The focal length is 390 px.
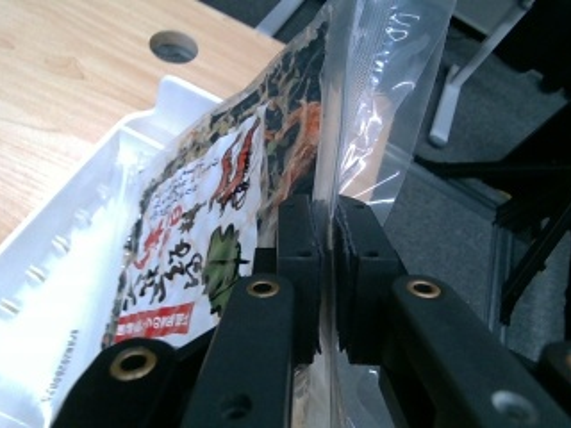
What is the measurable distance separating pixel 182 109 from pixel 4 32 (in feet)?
0.718

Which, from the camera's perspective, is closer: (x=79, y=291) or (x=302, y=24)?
(x=79, y=291)

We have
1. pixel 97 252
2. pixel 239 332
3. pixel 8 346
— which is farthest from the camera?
pixel 97 252

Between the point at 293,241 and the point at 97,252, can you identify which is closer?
the point at 293,241

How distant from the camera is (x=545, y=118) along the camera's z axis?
5.234 ft

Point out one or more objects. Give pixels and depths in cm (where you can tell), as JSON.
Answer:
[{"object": "bag", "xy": [204, 222]}, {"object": "tray", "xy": [50, 295], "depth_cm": 26.3}]

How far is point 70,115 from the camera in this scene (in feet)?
1.099

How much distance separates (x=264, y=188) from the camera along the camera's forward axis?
14.3 centimetres

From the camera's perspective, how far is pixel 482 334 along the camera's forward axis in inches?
2.33

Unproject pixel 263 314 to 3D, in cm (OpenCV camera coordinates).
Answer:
(-0.4, 1.7, 6.5)

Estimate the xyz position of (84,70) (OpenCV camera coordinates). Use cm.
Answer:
(-18.8, -13.4, 36.1)

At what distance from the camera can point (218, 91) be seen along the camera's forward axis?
393 mm

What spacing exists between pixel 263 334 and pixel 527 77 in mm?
2062

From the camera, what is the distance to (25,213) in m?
0.287

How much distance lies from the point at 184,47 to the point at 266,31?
1.075m

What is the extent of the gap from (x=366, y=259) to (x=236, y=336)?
0.031 meters

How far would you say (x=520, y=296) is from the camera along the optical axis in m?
1.079

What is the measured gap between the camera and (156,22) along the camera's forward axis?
41.5 centimetres
